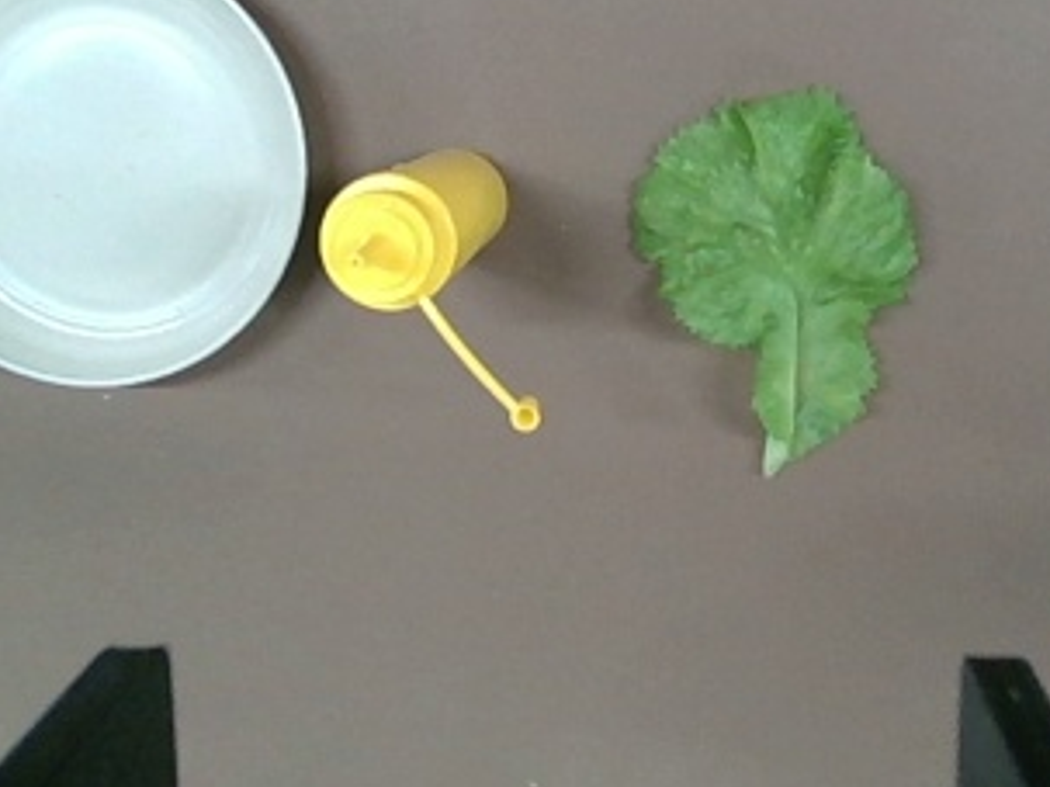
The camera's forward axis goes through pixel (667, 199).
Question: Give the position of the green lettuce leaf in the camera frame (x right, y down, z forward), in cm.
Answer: 4.8, 1.9, 58.5

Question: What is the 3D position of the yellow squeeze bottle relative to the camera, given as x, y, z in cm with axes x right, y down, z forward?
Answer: -8.7, 0.9, 44.9

